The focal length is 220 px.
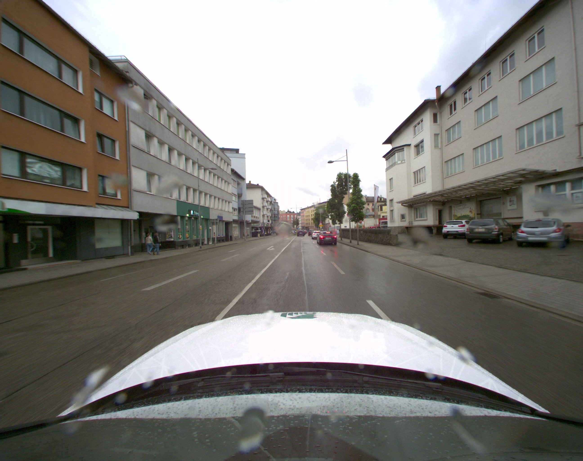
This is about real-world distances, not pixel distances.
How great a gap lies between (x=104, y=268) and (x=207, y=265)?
5.89 metres

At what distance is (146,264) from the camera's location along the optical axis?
12704mm

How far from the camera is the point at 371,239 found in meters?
21.8

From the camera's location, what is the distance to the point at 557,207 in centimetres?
1411

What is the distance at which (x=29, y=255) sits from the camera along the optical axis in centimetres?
1120

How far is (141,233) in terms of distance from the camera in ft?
64.9

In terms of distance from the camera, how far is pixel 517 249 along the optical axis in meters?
11.0

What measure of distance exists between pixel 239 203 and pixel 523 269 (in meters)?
42.8

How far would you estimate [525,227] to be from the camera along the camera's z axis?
11775 mm

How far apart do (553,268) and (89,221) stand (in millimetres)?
21905

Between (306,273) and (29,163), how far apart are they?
13.8 metres

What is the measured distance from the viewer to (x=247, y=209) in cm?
4328

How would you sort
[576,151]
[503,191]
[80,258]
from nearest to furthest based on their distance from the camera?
[80,258] < [576,151] < [503,191]

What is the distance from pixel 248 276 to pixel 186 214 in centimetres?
2019

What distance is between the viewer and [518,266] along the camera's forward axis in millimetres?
7687

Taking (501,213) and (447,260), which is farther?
(501,213)

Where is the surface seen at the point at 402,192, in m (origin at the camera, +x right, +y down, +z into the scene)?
(17.63, -5.95, 36.08)

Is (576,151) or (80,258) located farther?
(576,151)

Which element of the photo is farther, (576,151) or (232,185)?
(232,185)

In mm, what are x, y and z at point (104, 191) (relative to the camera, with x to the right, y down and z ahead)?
(-12751, -2494, 14538)

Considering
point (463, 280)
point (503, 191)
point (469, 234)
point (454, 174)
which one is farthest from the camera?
point (454, 174)

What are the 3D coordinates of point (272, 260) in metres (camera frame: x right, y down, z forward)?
(-1.24, 1.62, 11.49)

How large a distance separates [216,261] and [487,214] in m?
27.9
